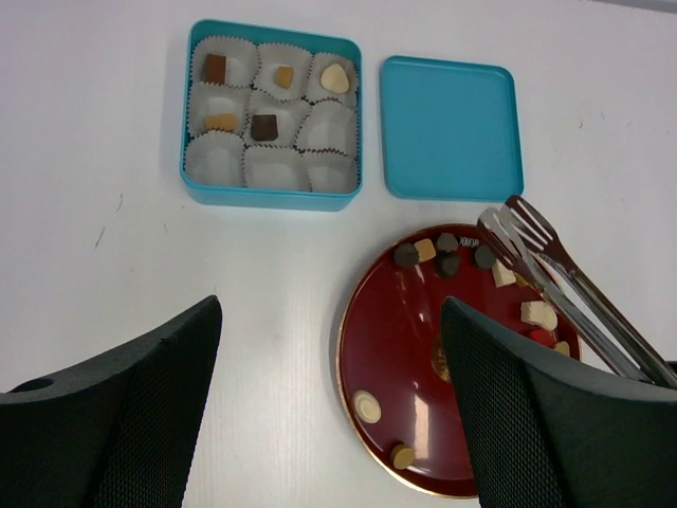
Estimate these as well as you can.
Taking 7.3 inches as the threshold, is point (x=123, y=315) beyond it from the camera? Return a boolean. True
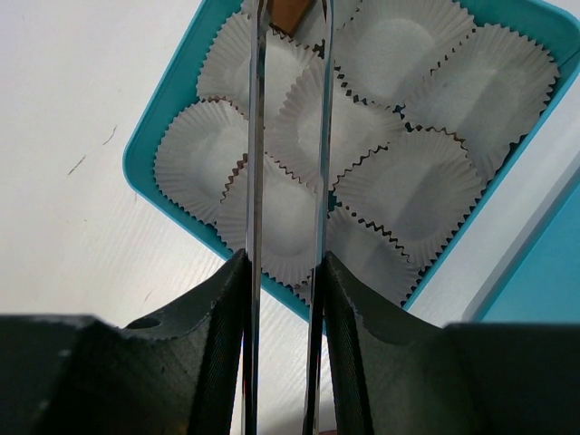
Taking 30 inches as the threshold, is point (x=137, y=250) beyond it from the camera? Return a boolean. False
